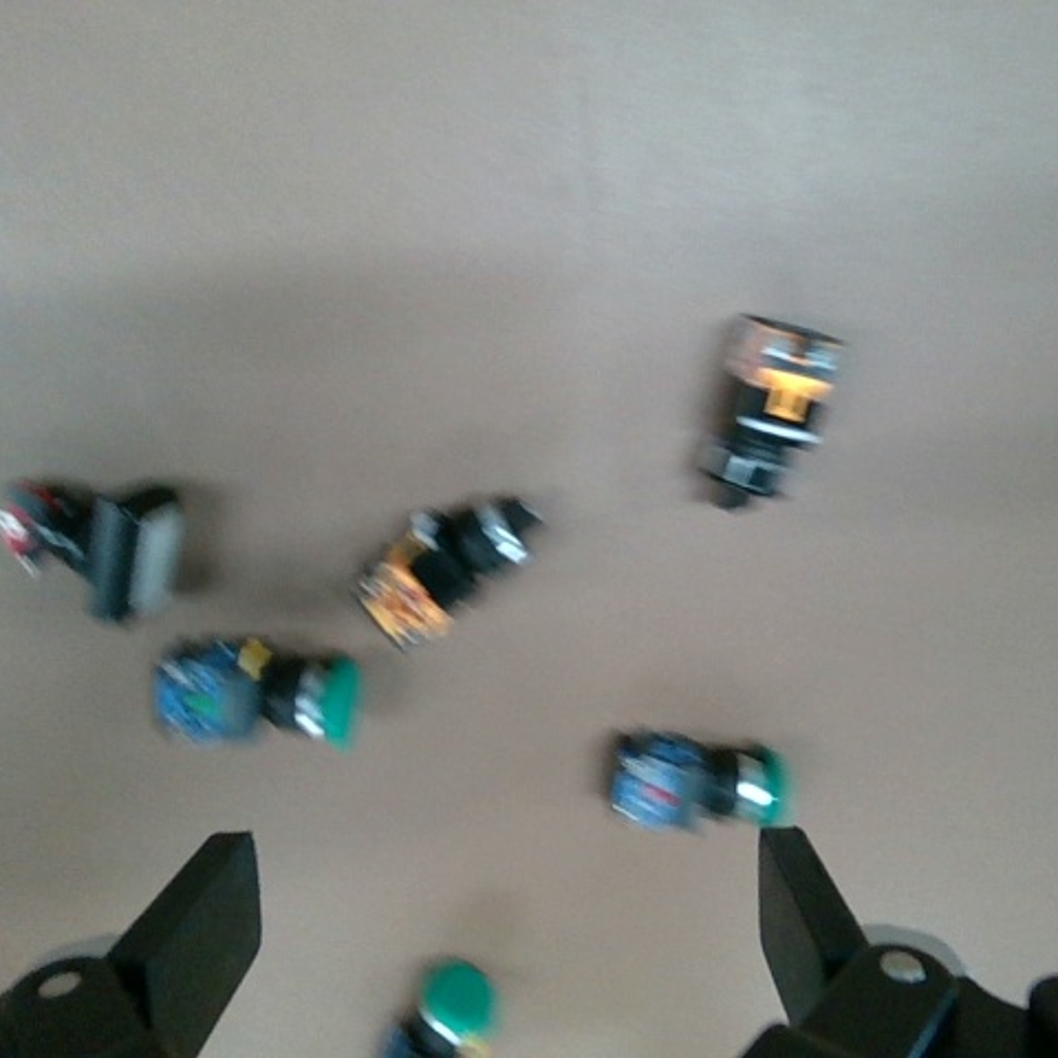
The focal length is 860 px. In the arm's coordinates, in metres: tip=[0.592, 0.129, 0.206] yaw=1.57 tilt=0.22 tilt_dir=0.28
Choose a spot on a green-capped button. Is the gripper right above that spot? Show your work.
Green-capped button: at (448, 1003)
Spot straight below the gripper: (503, 534)
Offset right in the picture: about -0.036 m
Offset up in the picture: about -0.245 m
Picture right, in the arm's axes = (cos(yaw), sin(yaw)) = (cos(1.57), sin(1.57)) = (0.001, 1.000)
Picture up, in the arm's axes = (-sin(yaw), cos(yaw)) = (-1.000, 0.001)
Move = offset right * picture right + offset up * picture up = -0.036 * (0.001, 1.000) + (-0.245) * (-1.000, 0.001) = (0.245, -0.036) m
Goal = tip + move = (0.592, 0.129) + (0.245, -0.036) = (0.837, 0.093) m
Distance to move = sqrt(0.245^2 + (-0.036)^2) = 0.248 m
Lined up (within 0.02 m)? 0.248 >= 0.02, so no
